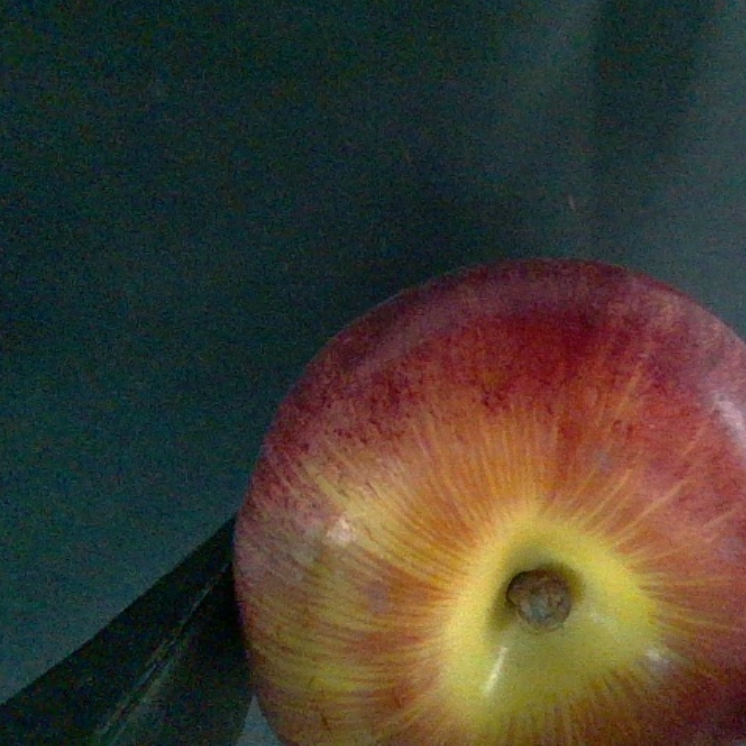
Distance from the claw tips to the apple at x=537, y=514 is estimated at 3.6 centimetres.
